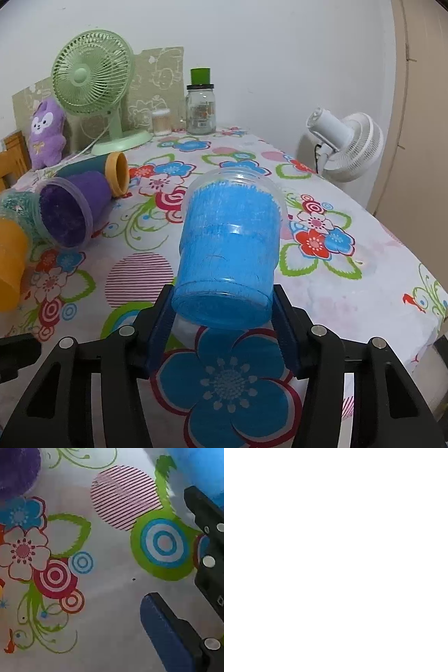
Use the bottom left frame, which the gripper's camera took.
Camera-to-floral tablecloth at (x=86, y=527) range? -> 17.8 cm
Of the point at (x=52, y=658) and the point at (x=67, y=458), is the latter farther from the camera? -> yes
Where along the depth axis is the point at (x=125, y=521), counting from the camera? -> 18.1 cm
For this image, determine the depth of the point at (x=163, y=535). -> 18.0 cm
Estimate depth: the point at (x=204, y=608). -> 16.6 cm
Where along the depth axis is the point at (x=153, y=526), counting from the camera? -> 18.2 cm
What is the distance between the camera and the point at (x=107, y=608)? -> 16.2 cm
